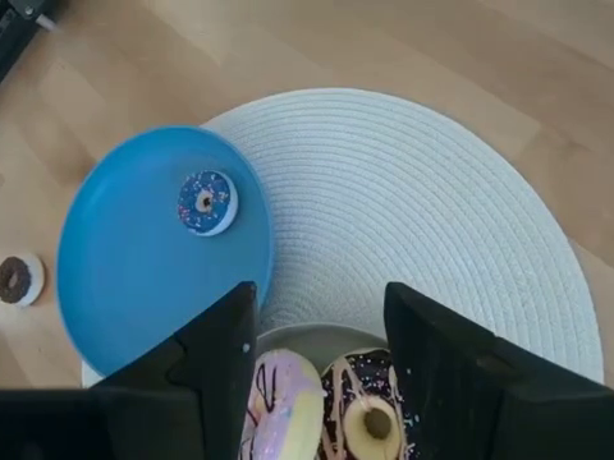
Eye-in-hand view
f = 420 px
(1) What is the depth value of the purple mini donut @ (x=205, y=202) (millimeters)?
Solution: approx. 311 millimeters
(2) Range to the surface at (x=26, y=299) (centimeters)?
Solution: approx. 38.0 centimeters
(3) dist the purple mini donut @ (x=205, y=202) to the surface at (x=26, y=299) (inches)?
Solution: approx. 8.6 inches
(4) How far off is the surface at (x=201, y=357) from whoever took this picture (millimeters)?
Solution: approx. 65 millimeters
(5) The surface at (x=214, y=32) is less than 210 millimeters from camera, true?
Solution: no
